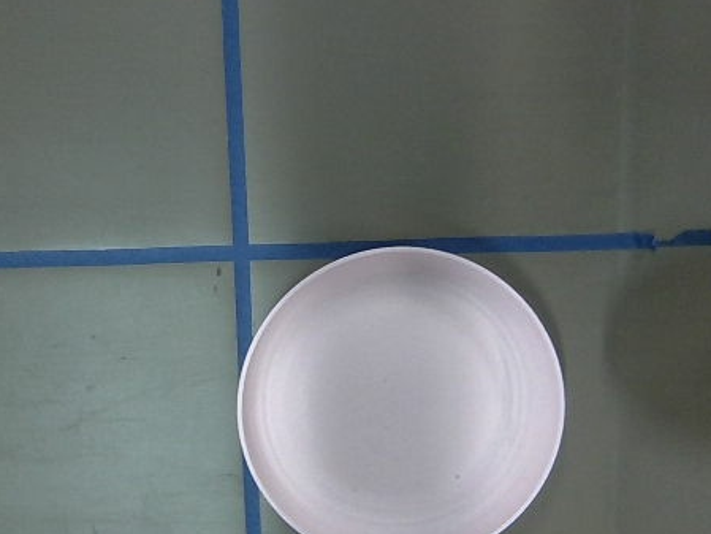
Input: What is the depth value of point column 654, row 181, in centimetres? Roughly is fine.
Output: About 47 centimetres
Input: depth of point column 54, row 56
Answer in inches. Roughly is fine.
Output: About 17 inches
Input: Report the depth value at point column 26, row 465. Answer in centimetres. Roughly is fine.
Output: About 46 centimetres
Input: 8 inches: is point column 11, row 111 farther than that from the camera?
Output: Yes
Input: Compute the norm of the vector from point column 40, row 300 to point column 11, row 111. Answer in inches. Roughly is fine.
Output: About 5 inches
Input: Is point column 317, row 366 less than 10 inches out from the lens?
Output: No
